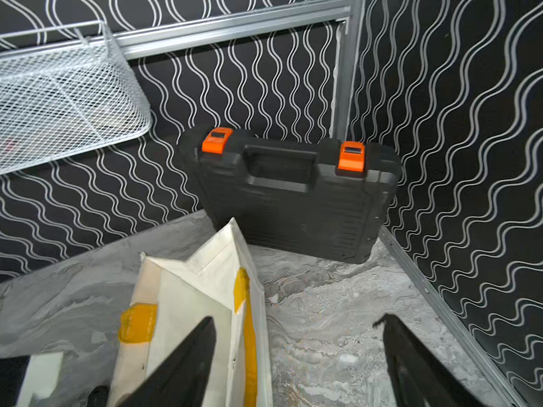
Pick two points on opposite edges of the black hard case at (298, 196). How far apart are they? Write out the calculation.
Physical span ~ 33.7 cm
Endpoints: (198, 186), (387, 205)
Span in the image = sqrt((387 - 198)**2 + (205 - 186)**2) = 190 px
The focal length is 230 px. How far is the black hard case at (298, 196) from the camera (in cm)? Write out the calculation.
Distance = focal length * physical span / span in the image = 230 * 33.7 / 190 = 40.8 cm
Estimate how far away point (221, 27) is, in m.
0.416
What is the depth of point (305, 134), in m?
0.654
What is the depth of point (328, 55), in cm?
53.5
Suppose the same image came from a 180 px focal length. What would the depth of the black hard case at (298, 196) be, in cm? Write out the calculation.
Distance = focal length * physical span / span in the image = 180 * 33.7 / 190 = 31.9 cm
